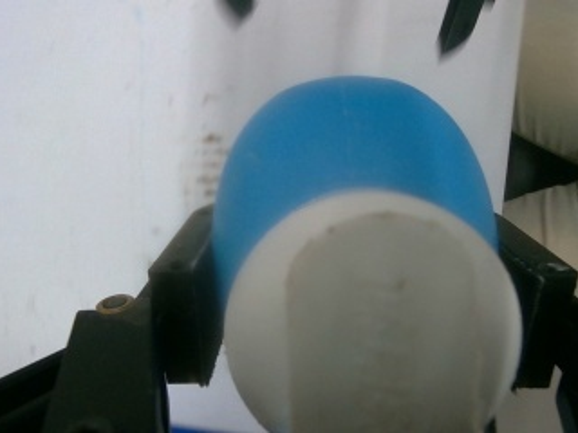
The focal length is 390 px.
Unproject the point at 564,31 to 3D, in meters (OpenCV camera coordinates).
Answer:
(0.280, -0.188, 0.384)

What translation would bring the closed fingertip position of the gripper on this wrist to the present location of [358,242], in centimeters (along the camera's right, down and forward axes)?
(-0.3, -0.4, -5.3)

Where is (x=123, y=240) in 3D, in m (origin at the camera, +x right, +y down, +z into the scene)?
(-0.146, 0.022, 0.352)

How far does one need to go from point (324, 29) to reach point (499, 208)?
0.197 meters

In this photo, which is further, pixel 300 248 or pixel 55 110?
pixel 55 110

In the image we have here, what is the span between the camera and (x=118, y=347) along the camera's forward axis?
64 millimetres

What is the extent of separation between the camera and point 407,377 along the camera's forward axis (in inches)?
2.35

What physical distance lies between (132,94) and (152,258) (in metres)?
0.142

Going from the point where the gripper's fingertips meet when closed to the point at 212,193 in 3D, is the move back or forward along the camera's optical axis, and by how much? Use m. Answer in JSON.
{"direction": "forward", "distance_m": 0.222}

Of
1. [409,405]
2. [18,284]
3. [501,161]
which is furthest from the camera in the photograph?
[18,284]

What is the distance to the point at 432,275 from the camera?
60 millimetres

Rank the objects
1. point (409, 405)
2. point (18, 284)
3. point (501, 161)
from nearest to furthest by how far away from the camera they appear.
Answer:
point (409, 405) → point (501, 161) → point (18, 284)

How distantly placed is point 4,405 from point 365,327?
0.061 meters

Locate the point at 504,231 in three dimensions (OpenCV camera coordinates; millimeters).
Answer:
(52, 4, 92)

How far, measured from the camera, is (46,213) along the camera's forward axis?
0.360 m

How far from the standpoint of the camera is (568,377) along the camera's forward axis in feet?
0.234

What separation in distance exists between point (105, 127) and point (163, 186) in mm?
72

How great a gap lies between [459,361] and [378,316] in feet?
0.050

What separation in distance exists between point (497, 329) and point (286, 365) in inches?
1.38

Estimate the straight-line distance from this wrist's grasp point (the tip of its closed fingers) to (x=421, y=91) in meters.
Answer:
0.233

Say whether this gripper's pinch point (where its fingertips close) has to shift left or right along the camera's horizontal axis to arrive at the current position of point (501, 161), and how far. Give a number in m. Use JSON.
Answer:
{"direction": "right", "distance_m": 0.151}

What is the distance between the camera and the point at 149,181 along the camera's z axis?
1.123 feet

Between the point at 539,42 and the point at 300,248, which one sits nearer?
the point at 300,248

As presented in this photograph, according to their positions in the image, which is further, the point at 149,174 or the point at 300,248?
the point at 149,174

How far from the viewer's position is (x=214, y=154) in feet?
1.086

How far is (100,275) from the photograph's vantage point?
0.359m

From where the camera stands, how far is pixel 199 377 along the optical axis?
0.080m
